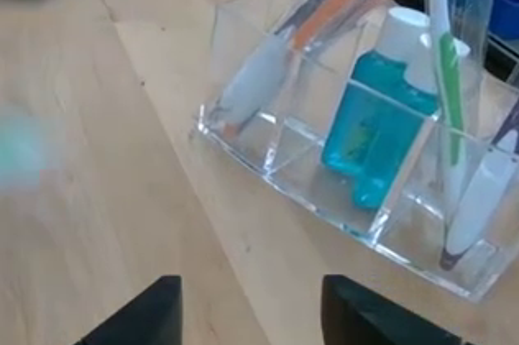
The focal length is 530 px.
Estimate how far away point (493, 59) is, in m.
0.447
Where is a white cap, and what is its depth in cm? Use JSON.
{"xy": [406, 22], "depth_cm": 24.8}
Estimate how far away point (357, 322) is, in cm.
8.6
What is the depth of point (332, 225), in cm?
28.0
